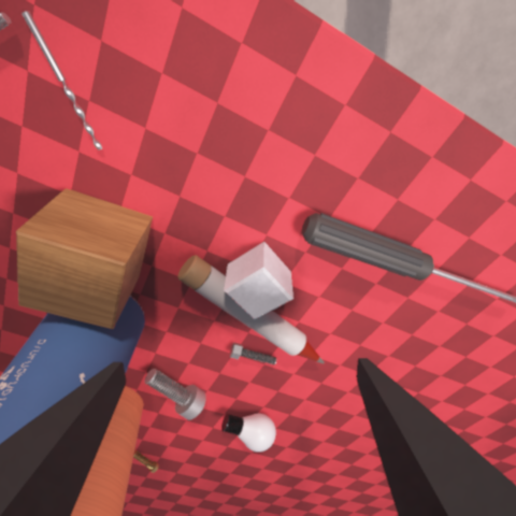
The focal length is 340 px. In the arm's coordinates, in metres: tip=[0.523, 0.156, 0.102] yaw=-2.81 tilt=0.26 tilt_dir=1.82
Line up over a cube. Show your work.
Cube: pixel (258, 281)
Going straight down, the gripper lands at: (247, 284)
Offset right in the picture: about 0.008 m
Offset up in the picture: about 0.025 m
Picture right, in the arm's axes = (cos(yaw), sin(yaw)) = (cos(-2.81), sin(-2.81)) = (-0.946, -0.326)
Picture up, in the arm's axes = (-sin(yaw), cos(yaw)) = (0.326, -0.946)
Move = offset right * picture right + offset up * picture up = 0.008 * (-0.946, -0.326) + 0.025 * (0.326, -0.946) = (0.001, -0.026) m
Goal = tip + move = (0.523, 0.156) + (0.001, -0.026) = (0.524, 0.130) m
Length of the move = sqrt(0.001^2 + (-0.026)^2) = 0.026 m
Lined up before moving (within 0.02 m)? 0.026 >= 0.02, so no
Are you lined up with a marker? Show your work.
Marker: pixel (263, 325)
Going straight down, the gripper lands at: (247, 284)
Offset right in the picture: about 0.010 m
Offset up in the picture: about -0.018 m
Picture right, in the arm's axes = (cos(yaw), sin(yaw)) = (cos(-2.81), sin(-2.81)) = (-0.946, -0.326)
Picture up, in the arm's axes = (-sin(yaw), cos(yaw)) = (0.326, -0.946)
Move = offset right * picture right + offset up * picture up = 0.010 * (-0.946, -0.326) + (-0.018) * (0.326, -0.946) = (-0.015, 0.014) m
Goal = tip + move = (0.523, 0.156) + (-0.015, 0.014) = (0.508, 0.170) m
Length of the move = sqrt((-0.015)^2 + 0.014^2) = 0.021 m
Lined up (within 0.02 m)? 0.021 >= 0.02, so no
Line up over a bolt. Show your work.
Bolt: pixel (251, 354)
Going straight down, the gripper lands at: (247, 284)
Offset right in the picture: about 0.000 m
Offset up in the picture: about -0.057 m
Picture right, in the arm's axes = (cos(yaw), sin(yaw)) = (cos(-2.81), sin(-2.81)) = (-0.946, -0.326)
Picture up, in the arm's axes = (-sin(yaw), cos(yaw)) = (0.326, -0.946)
Move = offset right * picture right + offset up * picture up = 0.000 * (-0.946, -0.326) + (-0.057) * (0.326, -0.946) = (-0.019, 0.054) m
Goal = tip + move = (0.523, 0.156) + (-0.019, 0.054) = (0.504, 0.210) m
Length of the move = sqrt((-0.019)^2 + 0.054^2) = 0.057 m
Lined up before moving (within 0.02 m)? 0.057 >= 0.02, so no
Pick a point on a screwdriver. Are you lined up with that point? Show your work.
Screwdriver: pixel (381, 252)
Going straight down, the gripper lands at: (247, 284)
Offset right in the picture: about 0.071 m
Offset up in the picture: about 0.036 m
Picture right, in the arm's axes = (cos(yaw), sin(yaw)) = (cos(-2.81), sin(-2.81)) = (-0.946, -0.326)
Picture up, in the arm's axes = (-sin(yaw), cos(yaw)) = (0.326, -0.946)
Move = offset right * picture right + offset up * picture up = 0.071 * (-0.946, -0.326) + 0.036 * (0.326, -0.946) = (-0.055, -0.057) m
Goal = tip + move = (0.523, 0.156) + (-0.055, -0.057) = (0.468, 0.099) m
Length of the move = sqrt((-0.055)^2 + (-0.057)^2) = 0.079 m
Lined up (within 0.02 m)? 0.079 >= 0.02, so no
